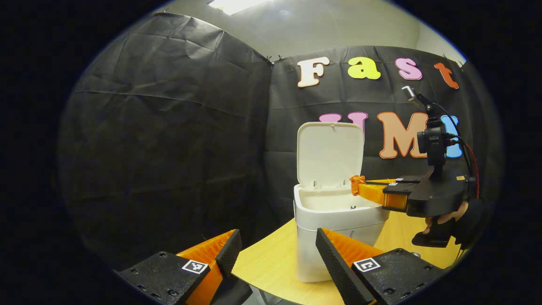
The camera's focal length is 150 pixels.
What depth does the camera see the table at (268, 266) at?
about 32.4 centimeters

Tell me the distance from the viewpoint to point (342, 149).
about 39.3 centimeters

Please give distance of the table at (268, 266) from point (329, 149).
about 44.2 centimeters

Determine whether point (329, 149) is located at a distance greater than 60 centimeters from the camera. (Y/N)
N

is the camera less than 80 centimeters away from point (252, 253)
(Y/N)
Y

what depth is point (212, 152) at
about 65.9 centimeters

